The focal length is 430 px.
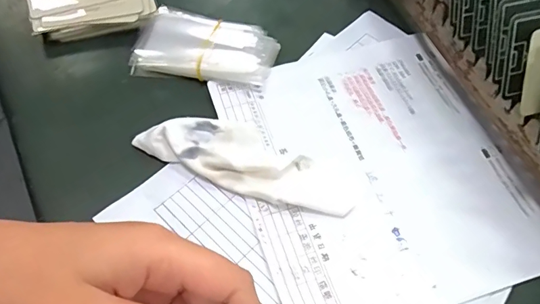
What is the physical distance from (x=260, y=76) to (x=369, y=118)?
9.2cm

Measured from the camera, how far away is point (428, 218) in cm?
29.2

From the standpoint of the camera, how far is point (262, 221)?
28.2 cm

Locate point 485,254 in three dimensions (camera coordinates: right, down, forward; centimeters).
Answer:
(13.9, 6.6, 28.1)

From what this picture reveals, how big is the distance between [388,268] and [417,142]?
100 millimetres

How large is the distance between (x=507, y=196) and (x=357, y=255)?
118mm

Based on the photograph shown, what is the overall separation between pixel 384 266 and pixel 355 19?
22.3 centimetres

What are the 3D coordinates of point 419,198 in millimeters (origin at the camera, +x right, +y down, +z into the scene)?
(103, 32, 299)

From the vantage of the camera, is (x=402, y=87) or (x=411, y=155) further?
(x=402, y=87)

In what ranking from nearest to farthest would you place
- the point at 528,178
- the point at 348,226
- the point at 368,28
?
1. the point at 348,226
2. the point at 528,178
3. the point at 368,28

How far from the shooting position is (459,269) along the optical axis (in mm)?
275

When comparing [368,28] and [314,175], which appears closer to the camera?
[314,175]

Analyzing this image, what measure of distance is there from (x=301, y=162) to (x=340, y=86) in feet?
0.271

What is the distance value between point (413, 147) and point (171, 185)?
0.584 feet

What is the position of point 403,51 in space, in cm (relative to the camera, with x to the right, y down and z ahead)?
(11.2, -8.4, 36.7)

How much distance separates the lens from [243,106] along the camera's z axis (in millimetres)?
329

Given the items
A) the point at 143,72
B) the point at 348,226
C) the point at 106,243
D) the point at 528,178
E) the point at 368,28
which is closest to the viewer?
the point at 106,243

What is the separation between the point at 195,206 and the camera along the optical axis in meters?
0.289

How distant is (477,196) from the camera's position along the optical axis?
302 mm

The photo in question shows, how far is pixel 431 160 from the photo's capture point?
0.314 meters

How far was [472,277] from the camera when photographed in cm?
27.3

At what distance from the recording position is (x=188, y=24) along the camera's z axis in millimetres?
353

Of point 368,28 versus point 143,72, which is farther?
point 368,28
